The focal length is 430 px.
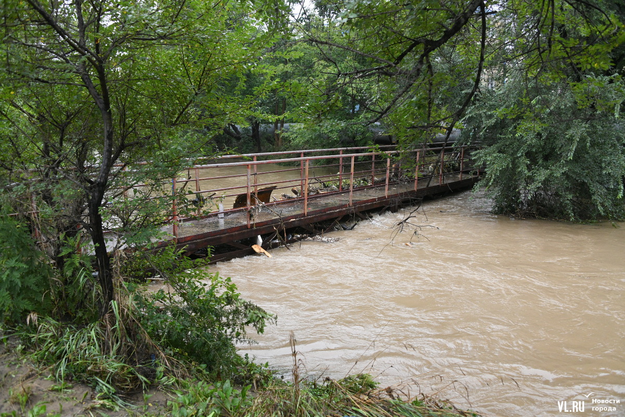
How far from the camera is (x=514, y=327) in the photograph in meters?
5.66

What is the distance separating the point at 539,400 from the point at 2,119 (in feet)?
17.2

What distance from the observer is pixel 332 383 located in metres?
3.10

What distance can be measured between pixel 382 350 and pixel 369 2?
3.87m

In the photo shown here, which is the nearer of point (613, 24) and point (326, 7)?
point (613, 24)

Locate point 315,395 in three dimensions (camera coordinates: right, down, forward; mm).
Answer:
(24, 1348, 3082)

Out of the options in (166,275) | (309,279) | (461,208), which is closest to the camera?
(166,275)

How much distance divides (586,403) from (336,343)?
8.57 feet

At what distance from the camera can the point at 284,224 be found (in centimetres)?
874

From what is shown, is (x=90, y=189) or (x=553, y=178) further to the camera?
(x=553, y=178)

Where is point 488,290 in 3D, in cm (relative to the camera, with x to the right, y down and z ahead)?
(282, 131, 684)

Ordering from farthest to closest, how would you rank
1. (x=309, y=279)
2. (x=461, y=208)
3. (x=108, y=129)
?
(x=461, y=208) → (x=309, y=279) → (x=108, y=129)

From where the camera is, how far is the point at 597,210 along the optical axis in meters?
10.7

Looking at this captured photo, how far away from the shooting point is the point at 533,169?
10719 mm

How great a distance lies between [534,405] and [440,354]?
43.6 inches

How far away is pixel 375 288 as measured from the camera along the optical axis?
6.89m

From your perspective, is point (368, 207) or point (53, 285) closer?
point (53, 285)

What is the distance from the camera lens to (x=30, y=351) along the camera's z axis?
2.87 metres

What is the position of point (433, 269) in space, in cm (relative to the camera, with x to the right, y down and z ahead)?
(220, 110, 775)

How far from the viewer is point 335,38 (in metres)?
4.42

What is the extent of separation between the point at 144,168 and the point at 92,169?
0.53m

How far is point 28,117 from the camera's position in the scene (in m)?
3.34

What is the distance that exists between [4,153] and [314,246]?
6.29m
